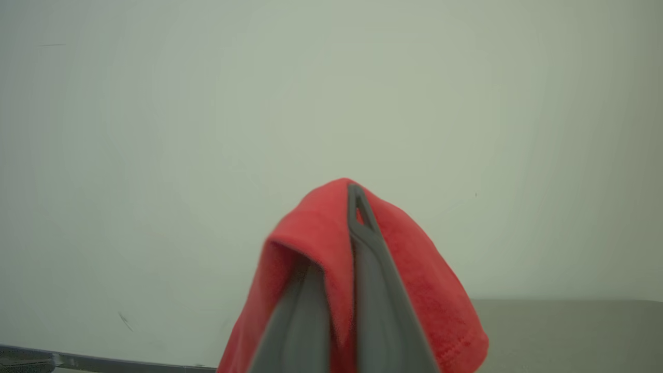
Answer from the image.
Prompt: depth of the surface at (461, 86)
(Unit: inches)
Response: 21.4

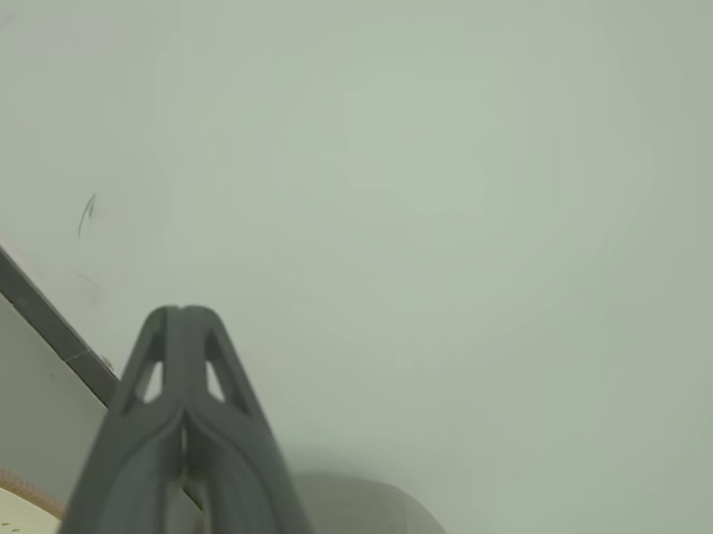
Prompt: depth of the surface at (170, 221)
(Unit: inches)
Response: 23.4

